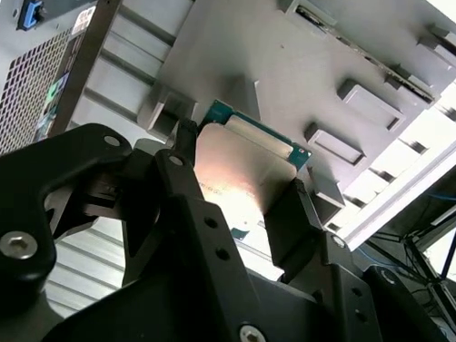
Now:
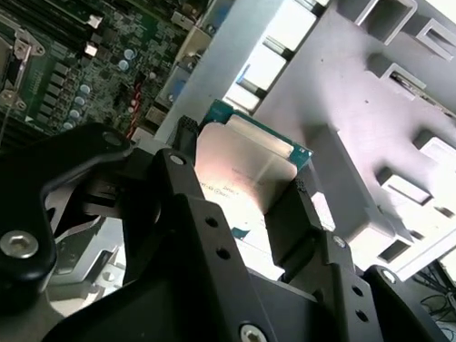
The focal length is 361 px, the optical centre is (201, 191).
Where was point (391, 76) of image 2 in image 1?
[298, 11]
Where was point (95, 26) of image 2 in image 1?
out of view
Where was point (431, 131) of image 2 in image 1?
[355, 80]
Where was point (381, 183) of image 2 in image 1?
[307, 140]
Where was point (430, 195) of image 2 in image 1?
[361, 153]
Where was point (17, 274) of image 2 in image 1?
on the gripper
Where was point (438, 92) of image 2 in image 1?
[357, 34]
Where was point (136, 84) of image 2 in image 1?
hidden
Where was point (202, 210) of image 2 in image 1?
on the gripper
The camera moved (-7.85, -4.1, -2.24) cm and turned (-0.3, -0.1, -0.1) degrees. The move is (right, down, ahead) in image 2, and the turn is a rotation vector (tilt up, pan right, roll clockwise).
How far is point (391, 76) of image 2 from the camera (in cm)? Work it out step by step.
Match in image 1: (298, 11)
Lens distortion: small
With the camera's turn undone = (298, 11) rotated by (0.3, 0.1, 0.1) degrees = (299, 9)
Parallax in x = 299 − 391 = -92 px
Pixels from centre = 299 − 201 = 98 px
Depth = (focal length × move right − pixels from centre × move ahead) / parallax = (361 × (-7.85) − 98 × (-2.24)) / (-92) = (-2833.85 − (-219.52)) / (-92) = -2614.33 / (-92) = 28.4 cm
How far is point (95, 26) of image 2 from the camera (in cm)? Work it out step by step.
Match in image 1: out of view, so can't triangulate
Depth ≈ 25.9 cm
